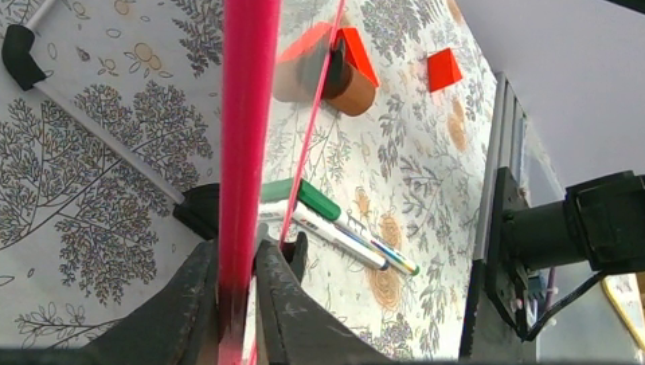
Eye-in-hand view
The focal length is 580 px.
Question: What distance is there between point column 0, row 69 and point column 617, row 358?
a: 50.2 cm
b: 173.9 cm
c: 323.7 cm
d: 93.4 cm
Answer: d

Question: Which one's further back, point column 644, row 63 or point column 0, row 69?
a: point column 0, row 69
b: point column 644, row 63
Answer: b

Question: please estimate depth for point column 423, row 167
a: 236.3 cm
b: 110.7 cm
c: 24.3 cm
d: 51.9 cm
Answer: d

Question: For the log: distance between point column 423, row 167 and point column 65, row 207?
a: 18.8 cm
b: 35.9 cm
c: 68.4 cm
d: 130.3 cm
Answer: b

Question: Not the pixel distance, the real one: how far is point column 375, row 211 from point column 94, row 112?
a: 23.3 cm
b: 70.3 cm
c: 13.4 cm
d: 40.4 cm
Answer: a

Question: How much more remote from the camera is point column 375, row 211 than point column 65, row 207?
a: 20.8 cm
b: 40.5 cm
Answer: a

Question: I need the depth offset of point column 617, row 358 relative to point column 94, row 112, please.
a: 66.3 cm
b: 258.9 cm
c: 33.5 cm
d: 131.0 cm
Answer: a

